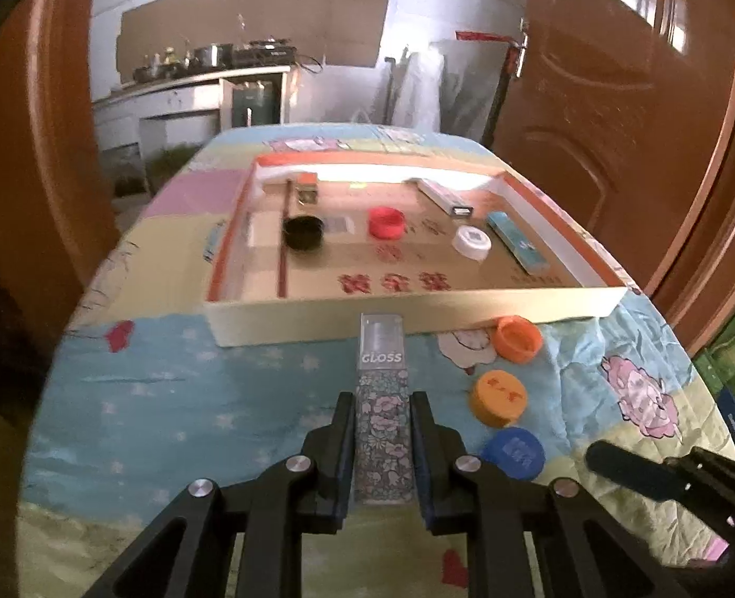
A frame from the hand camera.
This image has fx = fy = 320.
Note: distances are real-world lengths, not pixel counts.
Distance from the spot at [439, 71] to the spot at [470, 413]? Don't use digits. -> one hundred fifty centimetres
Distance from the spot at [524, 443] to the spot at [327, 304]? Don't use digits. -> twelve centimetres
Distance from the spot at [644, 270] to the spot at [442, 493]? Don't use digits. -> sixty-six centimetres
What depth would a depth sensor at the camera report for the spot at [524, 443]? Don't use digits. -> twelve centimetres
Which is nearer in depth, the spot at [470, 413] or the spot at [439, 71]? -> the spot at [470, 413]
